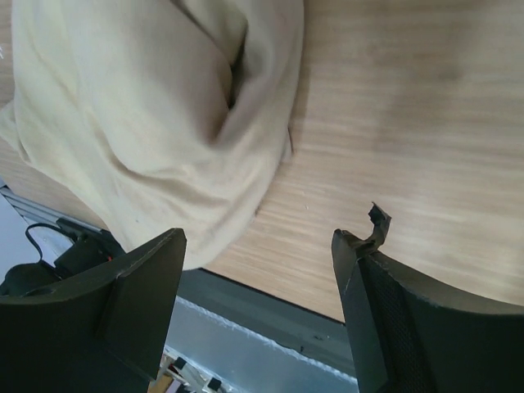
aim check on the cloth near (151, 106), tolerance 3 cm
No.
